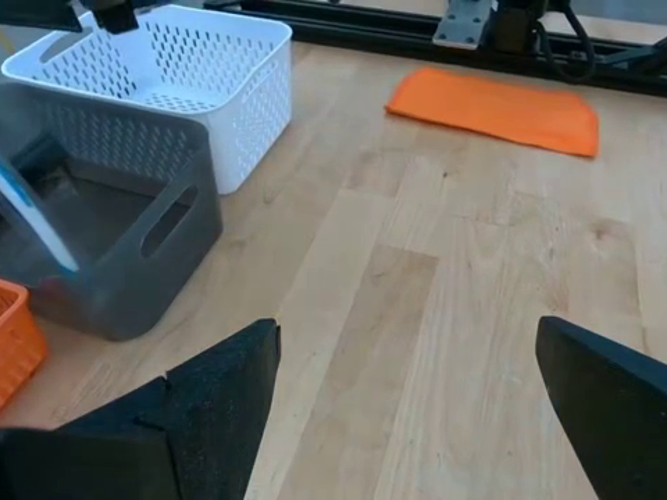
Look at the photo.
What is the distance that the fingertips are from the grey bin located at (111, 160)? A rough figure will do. My estimate: 36 cm.
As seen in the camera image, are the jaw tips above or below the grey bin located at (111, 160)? In the camera image, the jaw tips are below the grey bin located at (111, 160).
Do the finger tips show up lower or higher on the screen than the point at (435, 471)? The finger tips are higher in the picture.
